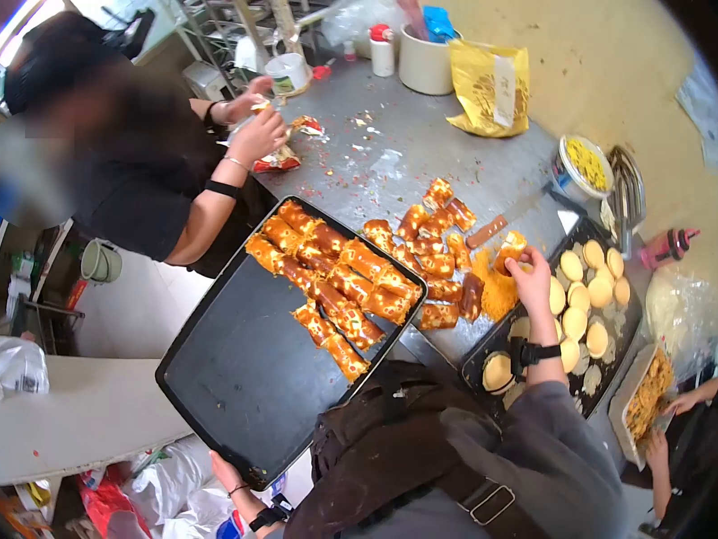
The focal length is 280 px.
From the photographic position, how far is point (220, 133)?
57.3cm

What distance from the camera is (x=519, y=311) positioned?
0.536m

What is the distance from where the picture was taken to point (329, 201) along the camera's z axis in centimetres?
66.5

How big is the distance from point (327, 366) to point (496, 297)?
0.386 meters

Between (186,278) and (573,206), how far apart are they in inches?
80.94

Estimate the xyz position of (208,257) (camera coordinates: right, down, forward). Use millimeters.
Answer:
(-383, -32, 633)

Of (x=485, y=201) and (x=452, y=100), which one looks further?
(x=452, y=100)

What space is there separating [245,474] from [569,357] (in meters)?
0.804

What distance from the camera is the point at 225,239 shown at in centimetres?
63.7

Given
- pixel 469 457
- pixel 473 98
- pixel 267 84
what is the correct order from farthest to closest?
pixel 473 98 → pixel 267 84 → pixel 469 457

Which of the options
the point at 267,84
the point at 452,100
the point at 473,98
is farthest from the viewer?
the point at 452,100

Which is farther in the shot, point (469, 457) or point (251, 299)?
point (251, 299)

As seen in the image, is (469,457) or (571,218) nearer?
(469,457)

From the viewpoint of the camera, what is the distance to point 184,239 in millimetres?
434

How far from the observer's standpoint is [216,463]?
411mm

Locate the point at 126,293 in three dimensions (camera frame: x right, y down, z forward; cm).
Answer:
(-167.0, 16.0, 146.7)

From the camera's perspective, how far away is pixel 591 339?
0.489 metres

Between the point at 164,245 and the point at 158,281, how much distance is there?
1.501 m

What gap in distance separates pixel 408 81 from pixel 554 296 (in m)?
0.763

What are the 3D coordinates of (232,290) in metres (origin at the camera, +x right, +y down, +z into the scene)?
(-0.293, 0.048, 0.595)

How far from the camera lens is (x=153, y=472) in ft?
1.818

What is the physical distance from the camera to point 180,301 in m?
1.592

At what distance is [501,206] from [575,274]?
0.265 m
